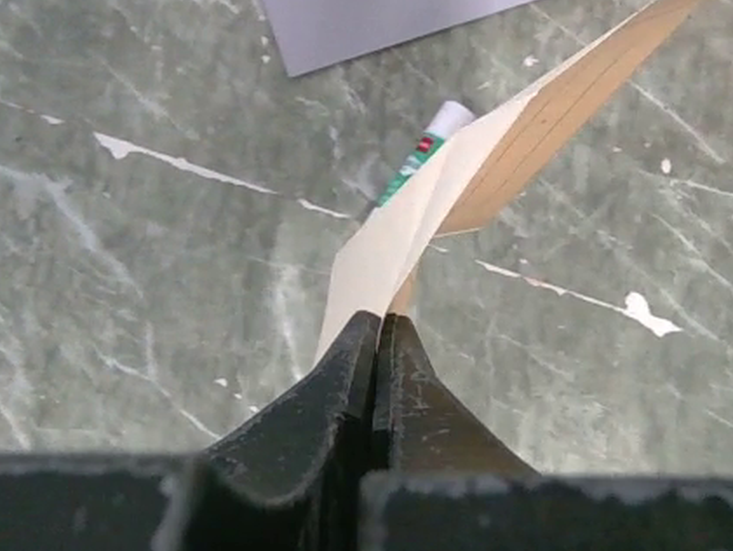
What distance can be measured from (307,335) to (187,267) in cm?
7.2

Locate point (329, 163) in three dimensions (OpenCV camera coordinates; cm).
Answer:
(-1.9, -6.0, 40.4)

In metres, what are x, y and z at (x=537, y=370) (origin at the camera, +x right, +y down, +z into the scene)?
(0.090, 0.049, 0.392)

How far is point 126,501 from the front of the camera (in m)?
0.034

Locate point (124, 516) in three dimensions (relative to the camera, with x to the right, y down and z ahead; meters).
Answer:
(-0.010, 0.010, 0.034)

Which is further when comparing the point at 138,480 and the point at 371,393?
the point at 371,393

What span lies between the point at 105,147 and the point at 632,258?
28.9 centimetres

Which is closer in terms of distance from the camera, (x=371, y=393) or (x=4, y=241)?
(x=371, y=393)

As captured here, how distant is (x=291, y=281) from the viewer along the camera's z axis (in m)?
0.397

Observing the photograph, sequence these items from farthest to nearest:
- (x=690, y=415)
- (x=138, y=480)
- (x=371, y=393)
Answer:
(x=690, y=415), (x=371, y=393), (x=138, y=480)

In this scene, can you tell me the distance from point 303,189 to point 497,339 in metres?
0.129

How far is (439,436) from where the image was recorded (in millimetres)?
87

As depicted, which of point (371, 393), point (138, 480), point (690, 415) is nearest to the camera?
point (138, 480)

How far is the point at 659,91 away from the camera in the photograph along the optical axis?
40.8 centimetres

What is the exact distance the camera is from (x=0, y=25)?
0.413m

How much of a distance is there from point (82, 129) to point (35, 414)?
0.487 ft

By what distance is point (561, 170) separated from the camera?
0.403 metres

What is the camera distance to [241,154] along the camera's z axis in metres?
0.405

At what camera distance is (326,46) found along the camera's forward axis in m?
0.406

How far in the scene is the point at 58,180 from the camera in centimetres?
40.4

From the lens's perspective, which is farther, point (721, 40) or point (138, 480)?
point (721, 40)

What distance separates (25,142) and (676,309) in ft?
1.176

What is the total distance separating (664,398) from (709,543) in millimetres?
390
